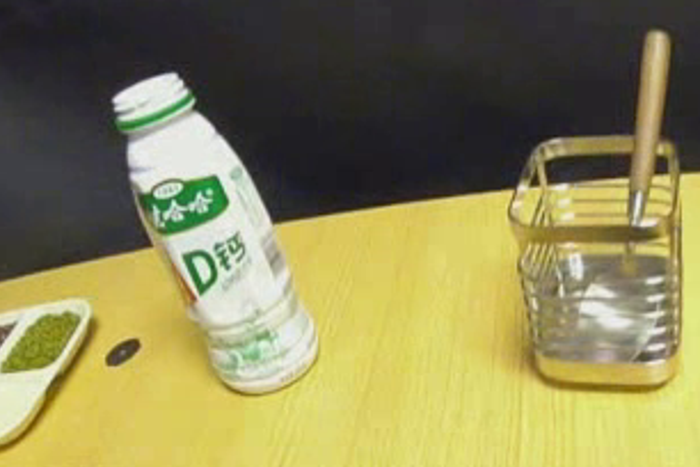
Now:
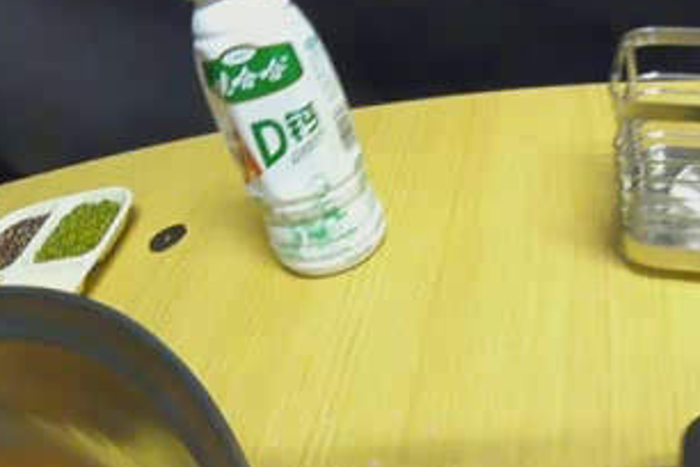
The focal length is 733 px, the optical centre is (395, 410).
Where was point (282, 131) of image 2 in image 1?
[212, 260]
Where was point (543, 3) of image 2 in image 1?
[475, 99]
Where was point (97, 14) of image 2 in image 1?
[59, 123]
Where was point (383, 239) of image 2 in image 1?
[315, 357]
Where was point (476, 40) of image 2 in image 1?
[417, 142]
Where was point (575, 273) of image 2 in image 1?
[491, 386]
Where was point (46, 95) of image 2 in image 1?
[13, 200]
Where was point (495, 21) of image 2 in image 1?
[434, 123]
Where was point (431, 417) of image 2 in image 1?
out of view
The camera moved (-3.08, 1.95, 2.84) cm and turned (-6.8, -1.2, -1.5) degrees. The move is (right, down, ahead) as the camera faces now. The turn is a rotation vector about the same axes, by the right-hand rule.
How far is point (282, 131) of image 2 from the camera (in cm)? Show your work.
Match in image 1: (212, 260)
Lens distortion: too large to triangulate
Depth by eye ≈ 33.1 cm
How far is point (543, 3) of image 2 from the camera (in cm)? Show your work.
Match in image 1: (475, 99)
Lens distortion: too large to triangulate
Depth by eye ≈ 54.6 cm
